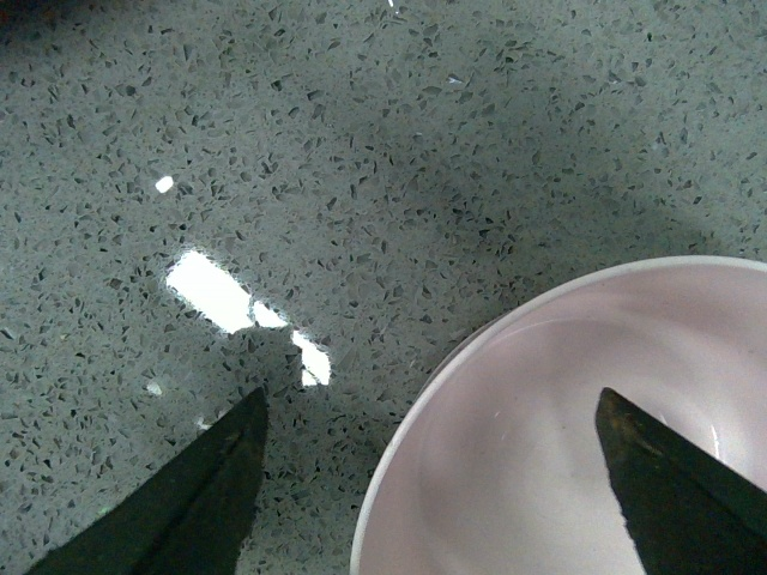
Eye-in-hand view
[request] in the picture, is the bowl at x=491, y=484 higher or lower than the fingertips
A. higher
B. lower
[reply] B
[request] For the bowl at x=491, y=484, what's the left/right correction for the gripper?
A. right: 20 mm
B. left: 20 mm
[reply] A
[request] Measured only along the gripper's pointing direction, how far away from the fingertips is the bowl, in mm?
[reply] 6 mm
